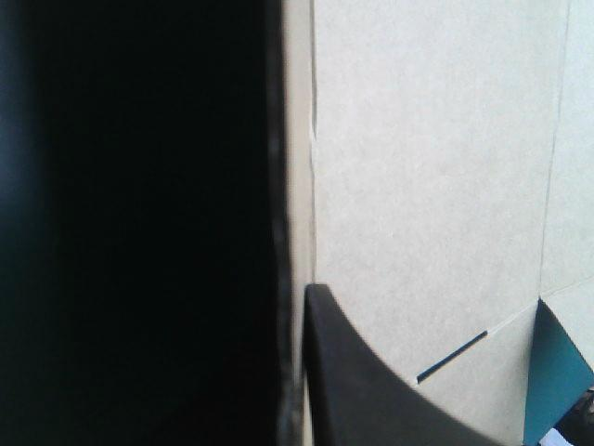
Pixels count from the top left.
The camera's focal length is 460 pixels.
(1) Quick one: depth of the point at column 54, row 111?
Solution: The camera is 9.0 centimetres from the point at column 54, row 111.
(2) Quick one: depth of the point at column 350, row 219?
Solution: The camera is 14.8 centimetres from the point at column 350, row 219.
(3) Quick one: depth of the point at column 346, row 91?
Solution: The camera is 13.7 centimetres from the point at column 346, row 91.
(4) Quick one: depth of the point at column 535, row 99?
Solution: The camera is 20.9 centimetres from the point at column 535, row 99.
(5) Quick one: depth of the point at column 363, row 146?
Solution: The camera is 14.6 centimetres from the point at column 363, row 146.
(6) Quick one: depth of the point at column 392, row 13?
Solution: The camera is 14.2 centimetres from the point at column 392, row 13.
